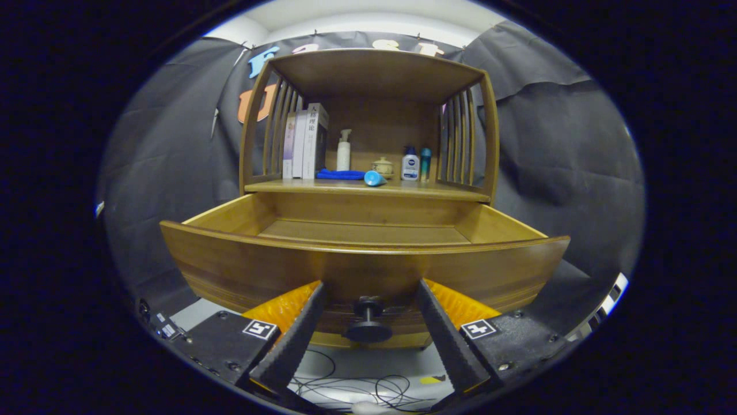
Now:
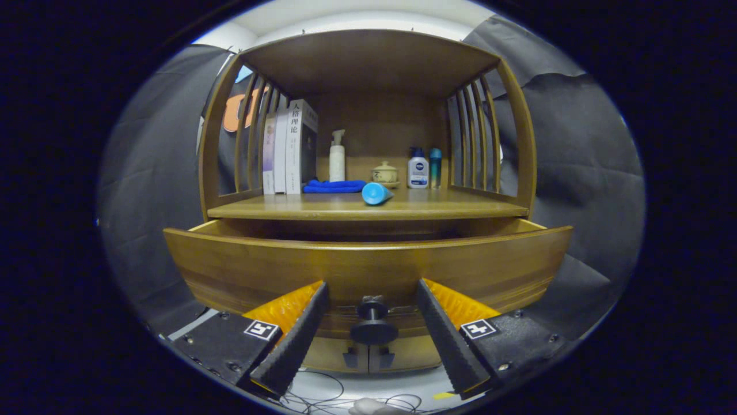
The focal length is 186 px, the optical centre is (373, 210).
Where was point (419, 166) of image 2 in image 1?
[411, 162]
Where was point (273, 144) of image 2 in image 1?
[293, 139]
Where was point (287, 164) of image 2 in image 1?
[305, 155]
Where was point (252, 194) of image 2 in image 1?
[274, 177]
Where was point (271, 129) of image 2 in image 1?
[292, 126]
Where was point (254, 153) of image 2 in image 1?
[272, 143]
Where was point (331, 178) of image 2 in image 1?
[338, 168]
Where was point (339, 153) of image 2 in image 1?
[345, 148]
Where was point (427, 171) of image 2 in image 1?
[418, 166]
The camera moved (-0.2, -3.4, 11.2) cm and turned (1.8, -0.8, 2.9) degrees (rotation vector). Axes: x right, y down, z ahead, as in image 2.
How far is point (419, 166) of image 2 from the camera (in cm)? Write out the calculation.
Match in image 1: (411, 162)
Lens distortion: too large to triangulate
Depth by eye ≈ 50.3 cm
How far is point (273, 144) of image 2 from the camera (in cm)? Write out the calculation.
Match in image 1: (293, 139)
Lens distortion: too large to triangulate
Depth by eye ≈ 36.6 cm
